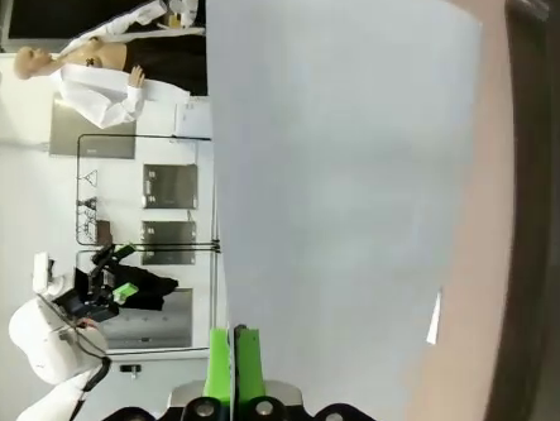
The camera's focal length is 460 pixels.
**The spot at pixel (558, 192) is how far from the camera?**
28 cm

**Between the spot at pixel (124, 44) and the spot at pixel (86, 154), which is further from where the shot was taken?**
The spot at pixel (86, 154)

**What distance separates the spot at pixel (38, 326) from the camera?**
75 cm

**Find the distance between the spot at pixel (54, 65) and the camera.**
213 cm

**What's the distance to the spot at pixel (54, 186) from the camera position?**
383 cm

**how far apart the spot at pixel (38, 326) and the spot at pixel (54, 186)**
349 cm

